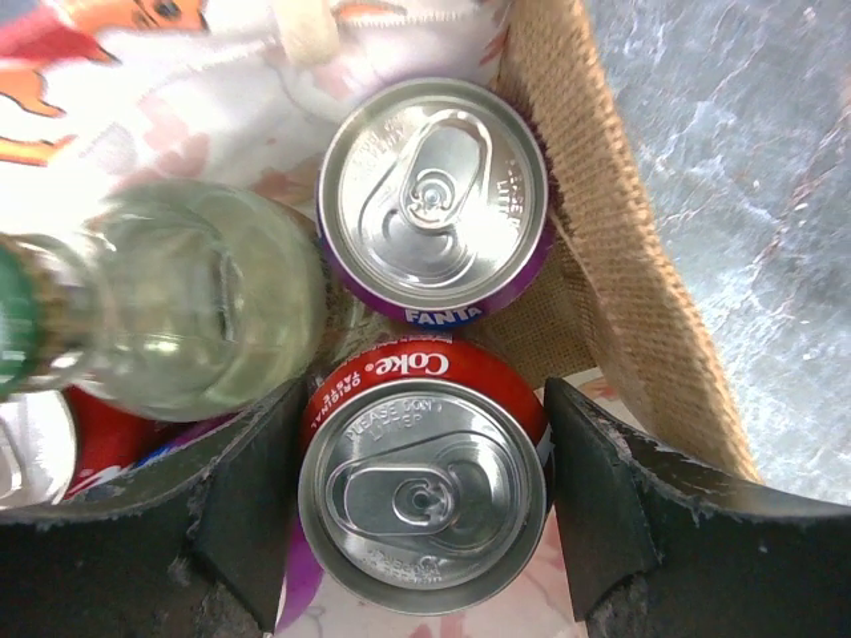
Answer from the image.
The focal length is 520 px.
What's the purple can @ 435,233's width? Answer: 54 millimeters.
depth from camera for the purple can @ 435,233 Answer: 123 millimeters.
